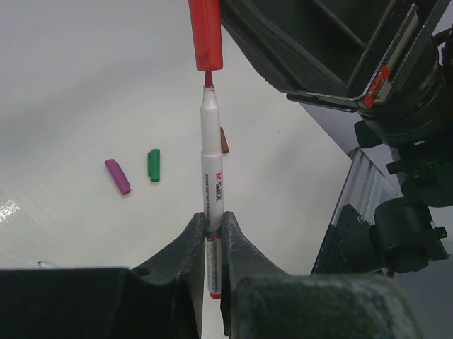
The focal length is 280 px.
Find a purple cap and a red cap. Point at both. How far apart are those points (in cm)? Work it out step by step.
Purple cap: pixel (117, 173), depth ≈ 29.8 cm
Red cap: pixel (205, 10), depth ≈ 9.9 cm
Difference in the image plane ≈ 12.9 cm
Depth difference = 29.8 - 9.9 = 19.9 cm
Total distance = √(difference in the image plane² + depth difference²) = √(12.9² + 19.9²) = 23.7 cm
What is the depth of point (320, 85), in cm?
12.4
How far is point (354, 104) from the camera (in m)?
0.127
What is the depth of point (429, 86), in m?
0.167
